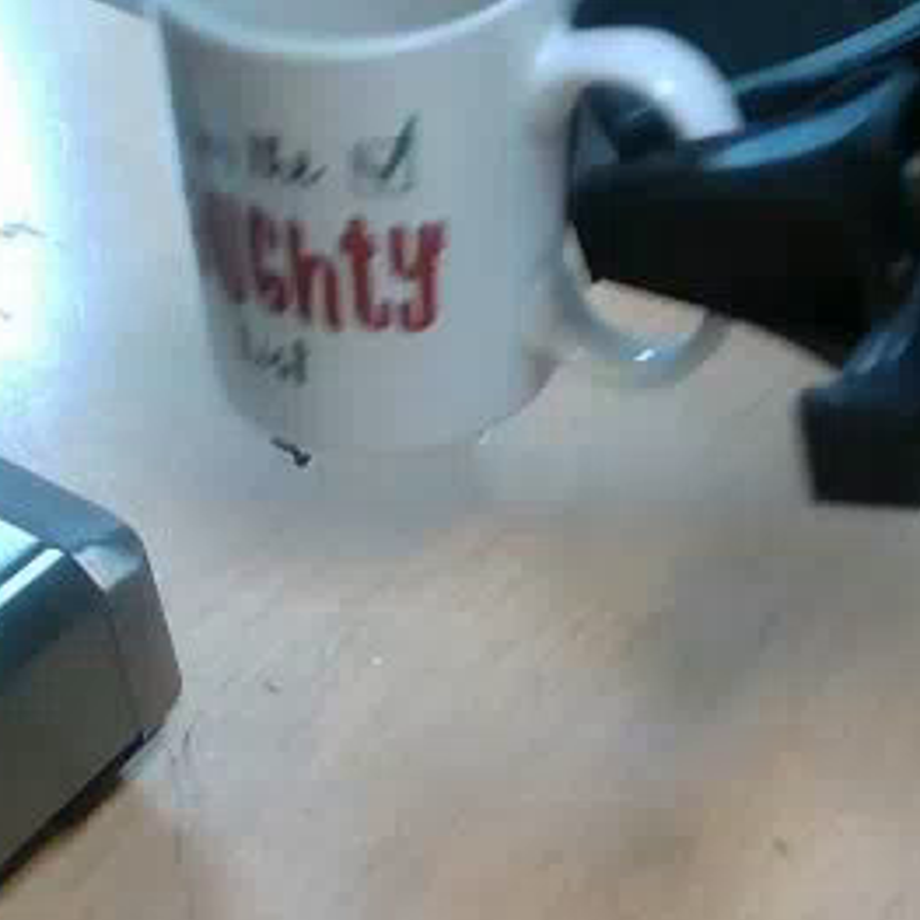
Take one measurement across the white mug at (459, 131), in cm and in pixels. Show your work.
Physical size ≈ 10.5 cm
Edge pixels: (186, 183), (722, 81)
Size in pixels = √((722 − 186)² + (183 − 81)²) = 546 px
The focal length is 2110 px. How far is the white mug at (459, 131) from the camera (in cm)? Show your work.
Depth = focal length × physical size / size in pixels = 2110 × 10.5 / 546 = 40.6 cm
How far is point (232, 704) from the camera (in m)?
0.466
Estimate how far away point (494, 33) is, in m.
0.376
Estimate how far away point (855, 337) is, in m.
0.387
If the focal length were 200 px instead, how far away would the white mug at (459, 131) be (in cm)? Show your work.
Depth = focal length × physical size / size in pixels = 200 × 10.5 / 546 = 3.8 cm
